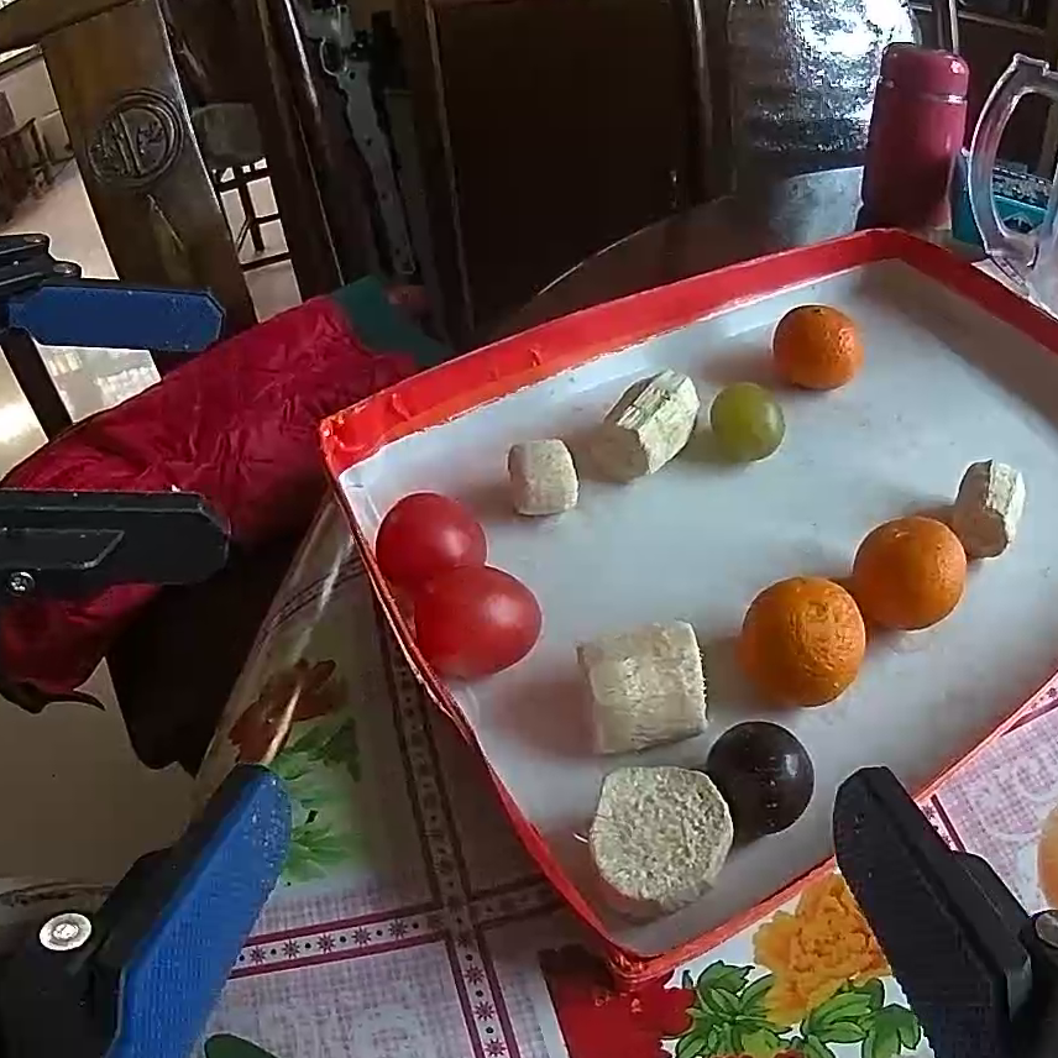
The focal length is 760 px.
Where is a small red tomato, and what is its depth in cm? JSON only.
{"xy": [478, 619], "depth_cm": 20.0}
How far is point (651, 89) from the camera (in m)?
0.999
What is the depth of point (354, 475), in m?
0.264
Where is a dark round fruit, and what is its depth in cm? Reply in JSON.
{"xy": [760, 764], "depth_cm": 16.8}
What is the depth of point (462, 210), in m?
1.198
